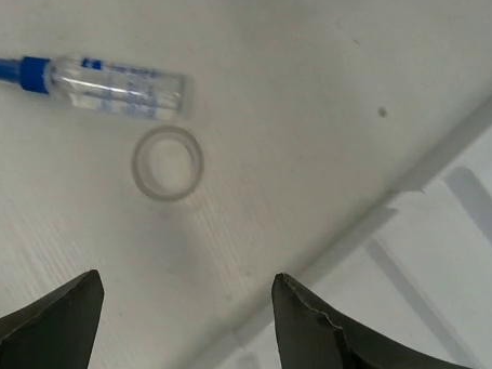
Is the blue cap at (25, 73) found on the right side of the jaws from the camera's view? no
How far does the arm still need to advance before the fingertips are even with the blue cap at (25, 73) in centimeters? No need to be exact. 17
